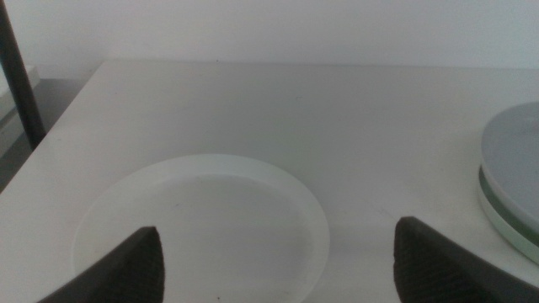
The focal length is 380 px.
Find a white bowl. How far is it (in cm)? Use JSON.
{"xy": [202, 223], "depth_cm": 33.0}
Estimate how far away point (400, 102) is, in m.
0.55
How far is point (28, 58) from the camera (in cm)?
61.6
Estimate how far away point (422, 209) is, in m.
0.36
